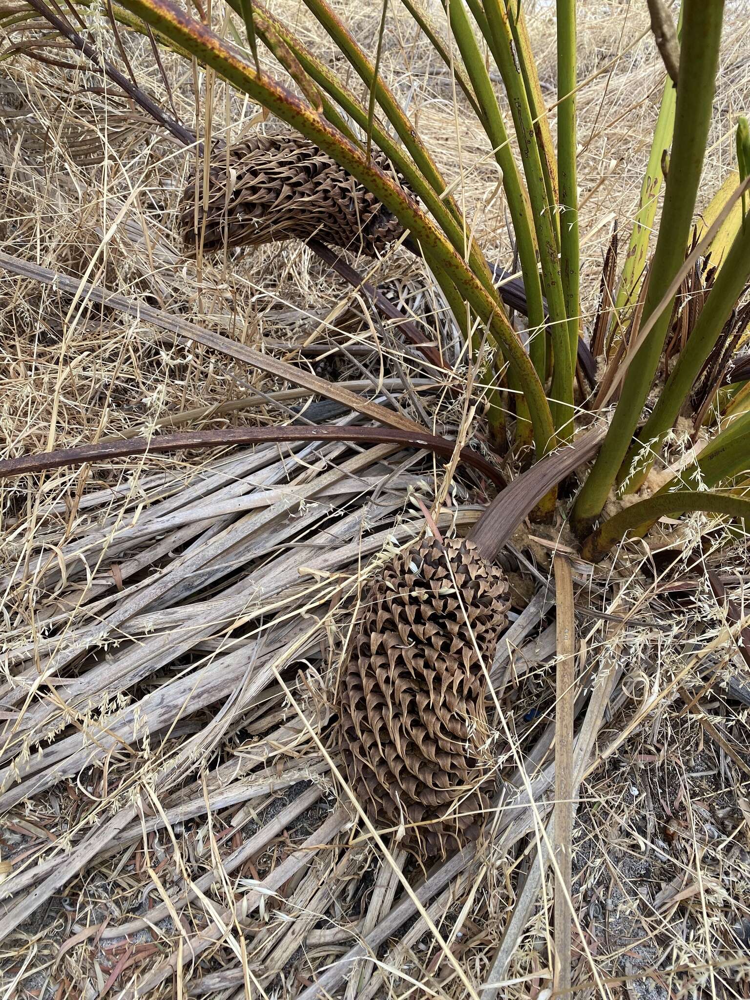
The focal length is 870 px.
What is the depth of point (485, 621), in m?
0.740
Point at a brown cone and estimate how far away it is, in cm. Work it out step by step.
Pixel: (423, 694)
Edge pixels: (411, 847), (435, 541)
Size in pixels = sqrt((435 - 411)^2 + (847 - 541)^2) = 307 px
True size ≈ 26.0 cm
Depth = focal length * true size / size in pixels = 870 * 26.0 / 307 = 73.7 cm
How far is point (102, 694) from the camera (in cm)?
84.1
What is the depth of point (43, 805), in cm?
84.0
